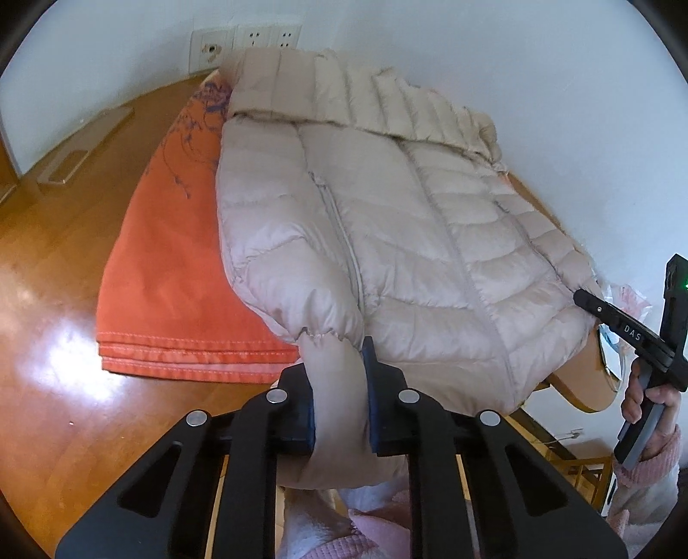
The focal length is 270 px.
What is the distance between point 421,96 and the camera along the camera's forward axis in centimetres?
34.3

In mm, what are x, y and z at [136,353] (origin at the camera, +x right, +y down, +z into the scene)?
(-138, 47, 137)

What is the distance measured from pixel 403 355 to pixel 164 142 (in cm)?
31.1

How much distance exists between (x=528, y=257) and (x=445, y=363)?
18.8cm

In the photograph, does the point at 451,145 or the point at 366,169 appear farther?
the point at 451,145

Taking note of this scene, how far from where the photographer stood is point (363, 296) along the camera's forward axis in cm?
17.4

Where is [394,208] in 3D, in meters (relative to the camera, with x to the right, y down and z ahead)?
(0.048, -0.066, 0.227)

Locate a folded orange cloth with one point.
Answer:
(172, 266)

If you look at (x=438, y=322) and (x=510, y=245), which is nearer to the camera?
(x=438, y=322)

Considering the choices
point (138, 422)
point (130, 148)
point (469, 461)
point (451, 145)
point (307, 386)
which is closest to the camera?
point (469, 461)

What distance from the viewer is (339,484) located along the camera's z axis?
0.075 meters

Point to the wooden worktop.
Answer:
[56,266]

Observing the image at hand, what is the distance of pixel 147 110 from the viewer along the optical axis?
25.0 cm

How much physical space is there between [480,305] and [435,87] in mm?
567

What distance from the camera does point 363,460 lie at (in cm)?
7.7

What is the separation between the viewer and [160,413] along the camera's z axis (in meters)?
0.131

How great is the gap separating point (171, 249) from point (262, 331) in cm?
9.4

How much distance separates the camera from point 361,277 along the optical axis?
179mm

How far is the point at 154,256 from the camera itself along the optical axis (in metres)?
0.164
